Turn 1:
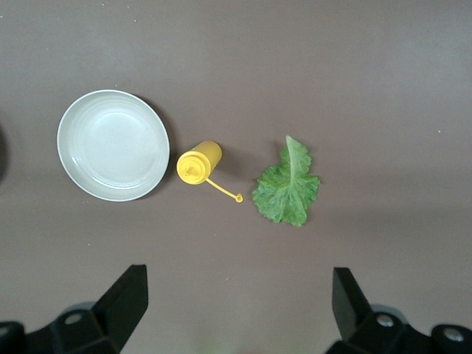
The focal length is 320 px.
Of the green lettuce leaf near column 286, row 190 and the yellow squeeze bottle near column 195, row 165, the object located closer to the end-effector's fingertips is the yellow squeeze bottle.
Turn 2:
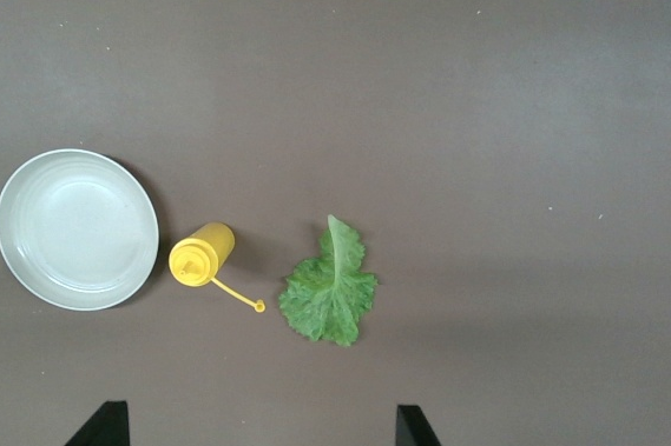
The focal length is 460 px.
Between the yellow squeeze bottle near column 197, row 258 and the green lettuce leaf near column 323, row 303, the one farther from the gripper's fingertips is the green lettuce leaf.
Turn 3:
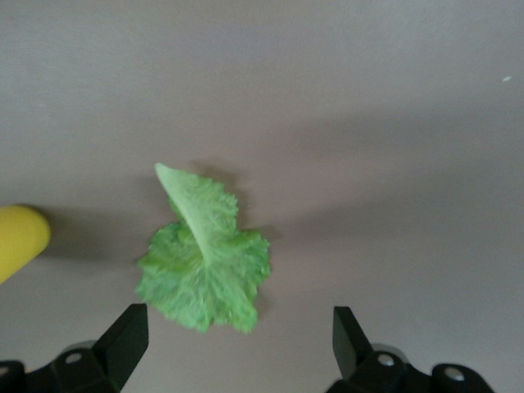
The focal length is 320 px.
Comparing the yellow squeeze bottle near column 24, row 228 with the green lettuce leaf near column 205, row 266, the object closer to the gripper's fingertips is the green lettuce leaf.
